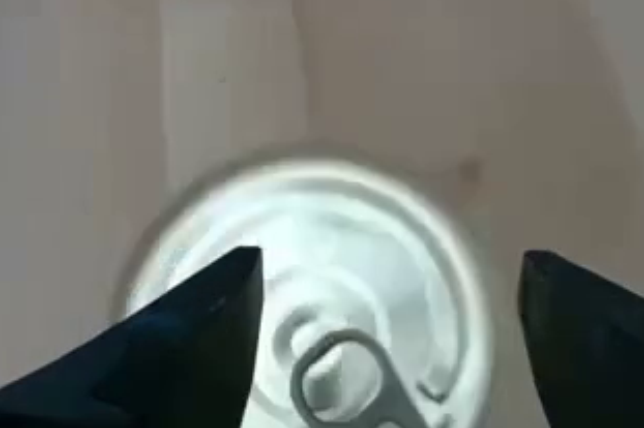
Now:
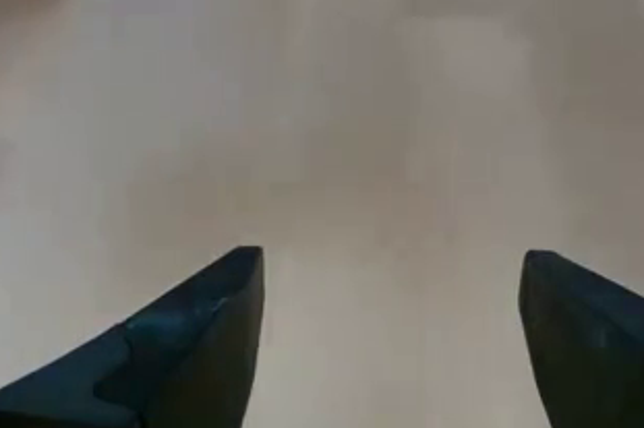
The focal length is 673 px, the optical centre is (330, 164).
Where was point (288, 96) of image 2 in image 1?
hidden
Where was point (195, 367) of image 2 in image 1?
on the gripper
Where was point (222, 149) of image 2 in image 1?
out of view
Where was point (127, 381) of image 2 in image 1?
on the gripper
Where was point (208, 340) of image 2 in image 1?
on the gripper
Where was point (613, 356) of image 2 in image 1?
on the gripper
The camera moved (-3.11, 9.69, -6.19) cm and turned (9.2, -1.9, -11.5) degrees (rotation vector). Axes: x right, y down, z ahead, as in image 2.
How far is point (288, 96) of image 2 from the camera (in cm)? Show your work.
In image 1: hidden, so can't triangulate
Estimated depth ≈ 23.8 cm
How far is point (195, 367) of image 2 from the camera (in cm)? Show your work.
In image 1: it moves with the camera, so can't triangulate
Estimated depth ≈ 6.8 cm
